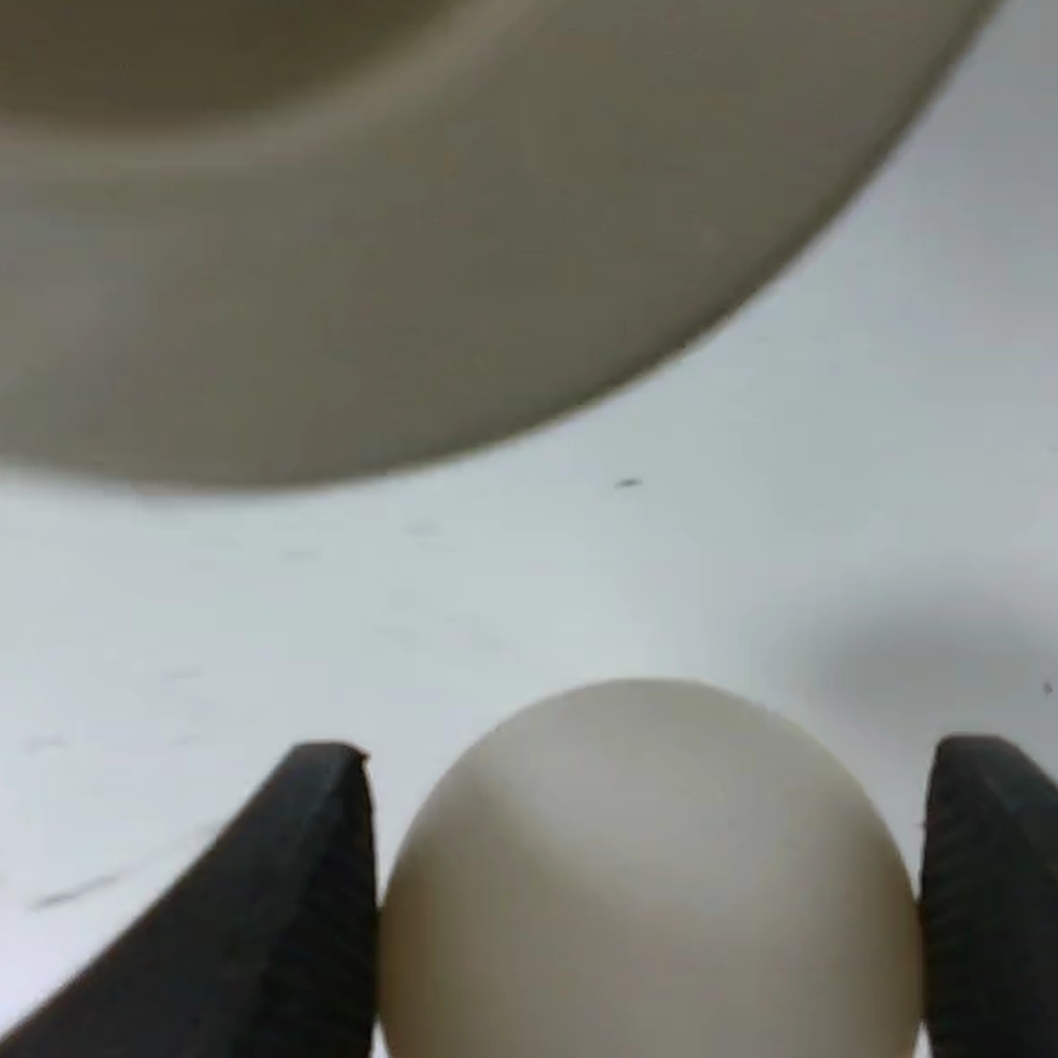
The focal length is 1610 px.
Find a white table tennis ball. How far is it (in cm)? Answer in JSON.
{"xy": [648, 900], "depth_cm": 9.9}
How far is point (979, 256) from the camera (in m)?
0.150
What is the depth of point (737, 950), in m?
0.099
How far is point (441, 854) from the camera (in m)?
0.108
